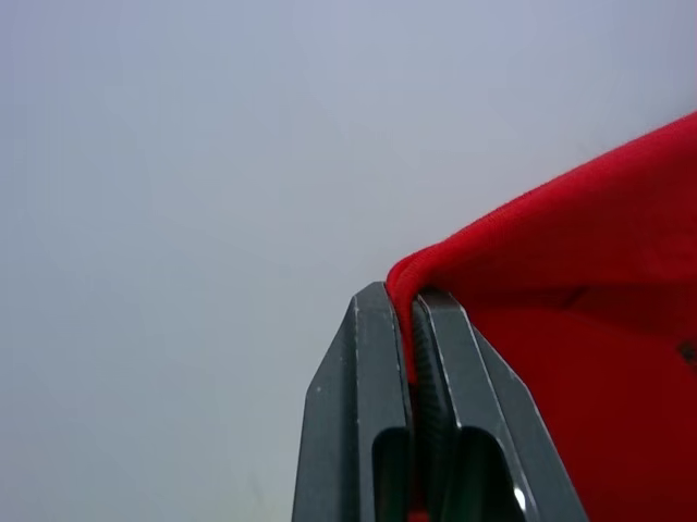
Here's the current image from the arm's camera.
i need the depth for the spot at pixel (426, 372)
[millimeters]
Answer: The depth is 71 millimeters.
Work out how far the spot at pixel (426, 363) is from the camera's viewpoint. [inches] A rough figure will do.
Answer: I'd say 3 inches.
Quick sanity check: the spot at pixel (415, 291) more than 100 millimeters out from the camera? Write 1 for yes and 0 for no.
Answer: 0
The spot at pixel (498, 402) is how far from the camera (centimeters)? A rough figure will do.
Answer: Roughly 6 centimeters.
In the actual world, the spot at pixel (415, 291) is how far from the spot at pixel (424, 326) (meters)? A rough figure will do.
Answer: 0.01 meters or so.
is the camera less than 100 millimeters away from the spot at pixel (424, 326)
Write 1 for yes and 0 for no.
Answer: 1
